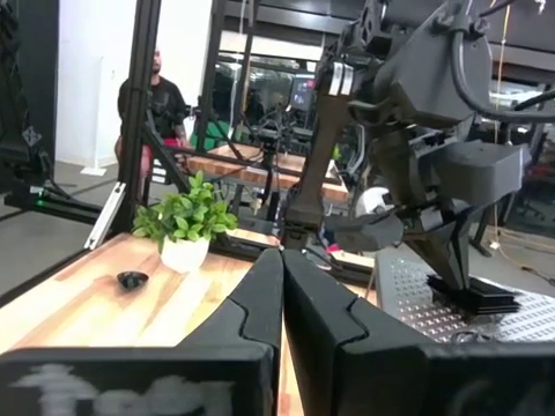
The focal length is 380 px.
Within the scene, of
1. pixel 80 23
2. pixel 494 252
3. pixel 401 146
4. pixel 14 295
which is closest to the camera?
pixel 401 146

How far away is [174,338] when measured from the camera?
1.589 feet

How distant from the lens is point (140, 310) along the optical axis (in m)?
0.527

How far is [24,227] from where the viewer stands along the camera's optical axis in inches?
105.40

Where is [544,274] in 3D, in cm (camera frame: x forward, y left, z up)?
(376.7, -256.5, -64.2)

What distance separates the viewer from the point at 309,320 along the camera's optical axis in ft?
0.256

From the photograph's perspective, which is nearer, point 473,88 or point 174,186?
point 473,88

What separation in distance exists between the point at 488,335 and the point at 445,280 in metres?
0.057

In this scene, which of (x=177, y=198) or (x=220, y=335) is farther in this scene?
(x=177, y=198)

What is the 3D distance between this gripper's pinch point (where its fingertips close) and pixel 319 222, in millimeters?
631

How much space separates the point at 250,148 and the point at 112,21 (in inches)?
101.34

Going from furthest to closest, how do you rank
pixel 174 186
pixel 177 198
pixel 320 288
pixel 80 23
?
1. pixel 80 23
2. pixel 174 186
3. pixel 177 198
4. pixel 320 288

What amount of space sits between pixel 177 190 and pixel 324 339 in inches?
30.41

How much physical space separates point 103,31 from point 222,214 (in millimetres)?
3873

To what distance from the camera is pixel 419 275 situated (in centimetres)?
44.7

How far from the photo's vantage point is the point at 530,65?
14.383ft

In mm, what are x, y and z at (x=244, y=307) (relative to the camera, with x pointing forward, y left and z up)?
(71, 6, -19)

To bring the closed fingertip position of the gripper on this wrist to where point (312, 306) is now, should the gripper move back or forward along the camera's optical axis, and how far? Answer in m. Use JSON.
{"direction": "back", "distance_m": 0.035}

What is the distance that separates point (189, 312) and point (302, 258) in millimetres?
489

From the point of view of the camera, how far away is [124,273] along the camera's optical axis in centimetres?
59.4

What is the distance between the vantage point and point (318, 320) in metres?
0.072

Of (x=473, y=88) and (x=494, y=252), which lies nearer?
(x=473, y=88)

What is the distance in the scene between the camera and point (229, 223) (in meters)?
0.663

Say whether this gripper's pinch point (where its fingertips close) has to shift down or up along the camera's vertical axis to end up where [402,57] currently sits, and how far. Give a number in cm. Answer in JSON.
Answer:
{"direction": "up", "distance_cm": 12.1}

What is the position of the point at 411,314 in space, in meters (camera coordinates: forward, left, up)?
(0.348, -0.120, -0.097)

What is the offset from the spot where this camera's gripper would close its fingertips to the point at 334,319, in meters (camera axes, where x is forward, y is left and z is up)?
(-0.041, -0.007, -0.002)

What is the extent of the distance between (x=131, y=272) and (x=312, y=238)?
375mm
